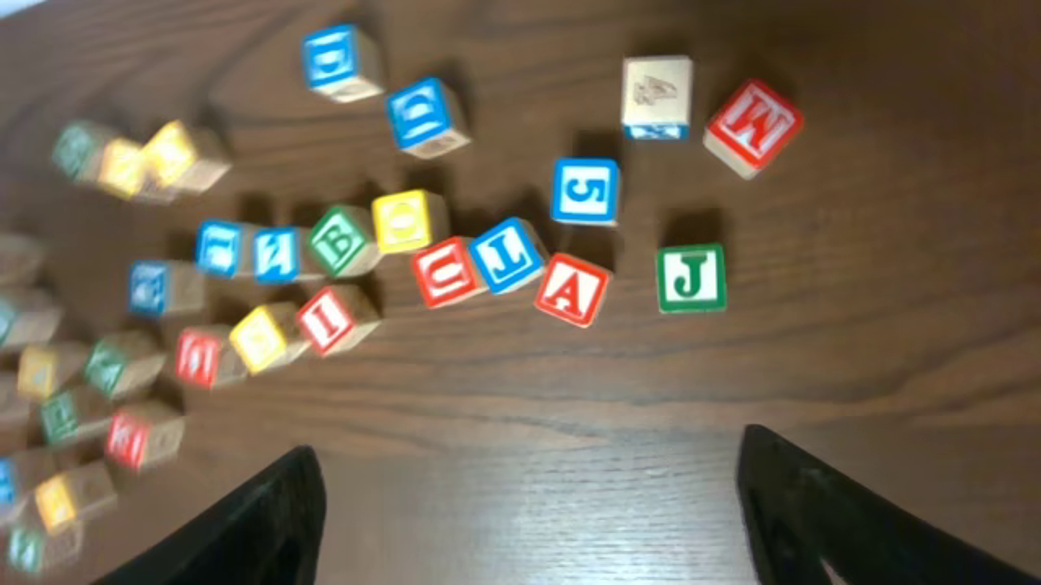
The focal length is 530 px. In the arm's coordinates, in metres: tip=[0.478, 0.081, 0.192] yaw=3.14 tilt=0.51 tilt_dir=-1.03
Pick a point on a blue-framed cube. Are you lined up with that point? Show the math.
Blue-framed cube: pixel (508, 252)
Spot straight below the gripper: (619, 357)
Offset right in the image ≈ -0.052 m
Offset up in the image ≈ 0.054 m
Image right, in the arm's axes = (cos(yaw), sin(yaw)) = (cos(3.14), sin(3.14)) = (-1.000, 0.002)
Image up, in the arm's axes = (-sin(yaw), cos(yaw)) = (-0.002, -1.000)
Move = offset right · image right + offset up · image up = -0.052 · (-1.000, 0.002) + 0.054 · (-0.002, -1.000) = (0.052, -0.054) m
Target = tip + move = (0.478, 0.081) + (0.052, -0.054) = (0.530, 0.027) m
Distance to move = √(0.052² + (-0.054)²) = 0.075 m
Lined up (within 0.02 m)? 0.075 ≥ 0.02, so no
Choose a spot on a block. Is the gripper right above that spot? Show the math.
Block: pixel (757, 122)
Spot straight below the gripper: (619, 357)
Offset right in the image ≈ 0.064 m
Offset up in the image ≈ 0.110 m
Image right, in the arm's axes = (cos(yaw), sin(yaw)) = (cos(3.14), sin(3.14)) = (-1.000, 0.002)
Image up, in the arm's axes = (-sin(yaw), cos(yaw)) = (-0.002, -1.000)
Move = offset right · image right + offset up · image up = 0.064 · (-1.000, 0.002) + 0.110 · (-0.002, -1.000) = (-0.064, -0.110) m
Target = tip + move = (0.478, 0.081) + (-0.064, -0.110) = (0.414, -0.029) m
Distance to move = √((-0.064)² + (-0.110)²) = 0.127 m
Lined up (within 0.02 m)? 0.127 ≥ 0.02, so no
